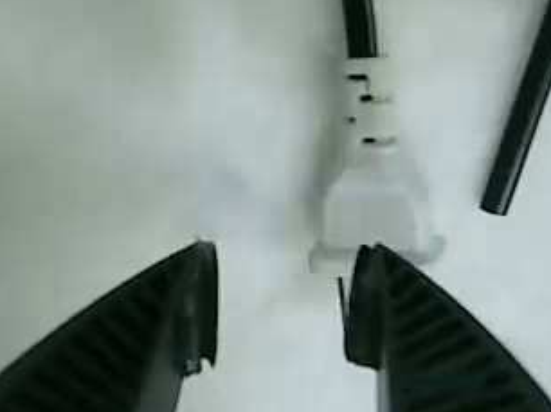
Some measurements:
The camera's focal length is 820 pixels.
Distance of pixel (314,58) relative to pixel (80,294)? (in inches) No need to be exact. 3 in
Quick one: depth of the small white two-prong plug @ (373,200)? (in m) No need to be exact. 0.16 m
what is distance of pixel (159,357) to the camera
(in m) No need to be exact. 0.11 m
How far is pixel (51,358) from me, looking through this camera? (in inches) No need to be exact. 4 in
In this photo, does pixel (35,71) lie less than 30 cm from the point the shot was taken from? yes
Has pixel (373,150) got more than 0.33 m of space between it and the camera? no
